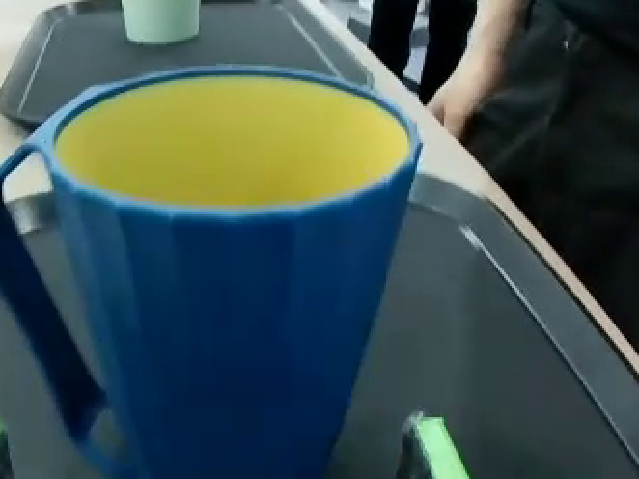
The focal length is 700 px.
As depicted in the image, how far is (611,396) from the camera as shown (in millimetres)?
242

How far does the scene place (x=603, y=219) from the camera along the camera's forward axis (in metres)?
0.375

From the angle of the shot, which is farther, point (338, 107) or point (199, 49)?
point (199, 49)

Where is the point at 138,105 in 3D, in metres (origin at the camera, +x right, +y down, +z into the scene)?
(-0.043, -0.032, 0.161)

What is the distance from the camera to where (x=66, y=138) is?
14.1 cm

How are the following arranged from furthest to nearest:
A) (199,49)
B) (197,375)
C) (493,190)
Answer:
(199,49)
(493,190)
(197,375)

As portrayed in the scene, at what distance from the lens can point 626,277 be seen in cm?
36.2

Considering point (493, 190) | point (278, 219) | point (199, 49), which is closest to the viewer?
point (278, 219)

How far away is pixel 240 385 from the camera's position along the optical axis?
13.8 centimetres

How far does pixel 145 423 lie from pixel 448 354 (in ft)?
0.476

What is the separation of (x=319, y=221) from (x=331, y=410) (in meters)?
0.059

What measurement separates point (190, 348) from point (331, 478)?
0.341 feet

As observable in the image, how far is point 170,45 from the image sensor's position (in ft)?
1.904

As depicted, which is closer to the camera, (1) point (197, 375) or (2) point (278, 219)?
(2) point (278, 219)

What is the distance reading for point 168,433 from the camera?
0.497 feet

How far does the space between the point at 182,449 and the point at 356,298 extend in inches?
2.20

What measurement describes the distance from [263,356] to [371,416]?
0.379ft

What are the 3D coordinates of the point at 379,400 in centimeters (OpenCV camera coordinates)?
(2.2, 5.7, 24.4)

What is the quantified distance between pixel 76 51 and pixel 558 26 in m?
0.400

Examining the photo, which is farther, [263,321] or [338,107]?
[338,107]

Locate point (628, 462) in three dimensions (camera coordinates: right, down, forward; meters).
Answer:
(0.111, 0.077, 0.222)

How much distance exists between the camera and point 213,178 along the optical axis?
177mm

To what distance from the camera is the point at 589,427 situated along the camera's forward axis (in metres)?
0.236
